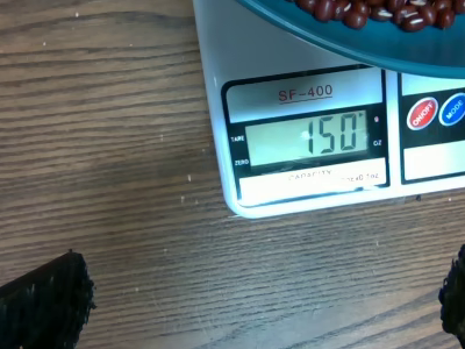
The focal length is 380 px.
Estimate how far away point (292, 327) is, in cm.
19.4
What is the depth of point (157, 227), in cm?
18.1
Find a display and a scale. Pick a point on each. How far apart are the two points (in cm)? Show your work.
Display: pixel (309, 137), depth ~ 16.2 cm
Scale: pixel (342, 132), depth ~ 16.3 cm
Offset in the image plane ~ 1.4 cm
Depth offset = 16.3 - 16.2 = 0.1 cm
Total distance = sqrt(offset in the image plane**2 + depth offset**2) = sqrt(1.4**2 + 0.1**2) = 1.4 cm
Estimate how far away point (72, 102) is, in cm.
17.0
